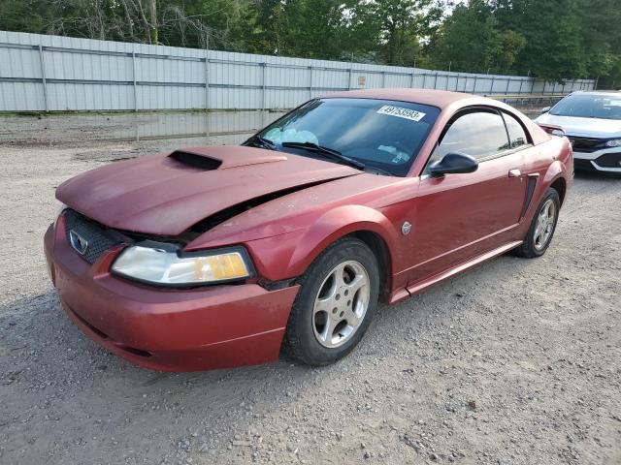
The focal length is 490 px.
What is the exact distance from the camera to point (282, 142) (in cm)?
373

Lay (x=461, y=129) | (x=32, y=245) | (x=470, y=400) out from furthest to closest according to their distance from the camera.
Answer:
(x=32, y=245)
(x=461, y=129)
(x=470, y=400)

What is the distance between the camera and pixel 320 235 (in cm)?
252

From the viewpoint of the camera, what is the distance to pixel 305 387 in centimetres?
269

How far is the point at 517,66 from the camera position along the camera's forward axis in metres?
42.2

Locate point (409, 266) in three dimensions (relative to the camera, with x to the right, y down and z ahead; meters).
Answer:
(0.65, 0.22, 3.20)

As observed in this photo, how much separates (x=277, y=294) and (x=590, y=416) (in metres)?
1.78

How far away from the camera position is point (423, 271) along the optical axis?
3.36 m

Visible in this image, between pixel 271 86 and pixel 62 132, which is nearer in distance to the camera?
pixel 62 132

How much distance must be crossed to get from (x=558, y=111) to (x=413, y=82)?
16554mm

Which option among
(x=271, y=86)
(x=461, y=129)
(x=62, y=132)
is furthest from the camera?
(x=271, y=86)

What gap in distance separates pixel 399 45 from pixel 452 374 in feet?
148

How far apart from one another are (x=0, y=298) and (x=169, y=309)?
6.52 feet

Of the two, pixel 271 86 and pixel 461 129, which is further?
pixel 271 86

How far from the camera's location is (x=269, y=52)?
136 feet

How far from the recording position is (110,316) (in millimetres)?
2248

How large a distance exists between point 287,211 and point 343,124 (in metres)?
1.37

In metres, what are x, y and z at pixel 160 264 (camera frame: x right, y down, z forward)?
(-0.68, 0.15, 2.24)

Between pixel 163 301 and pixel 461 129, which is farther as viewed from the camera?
pixel 461 129

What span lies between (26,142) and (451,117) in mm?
9694

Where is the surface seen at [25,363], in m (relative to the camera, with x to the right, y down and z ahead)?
(-1.59, 0.73, 2.74)

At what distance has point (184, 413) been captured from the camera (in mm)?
2459

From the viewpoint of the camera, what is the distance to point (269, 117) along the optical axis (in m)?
18.5
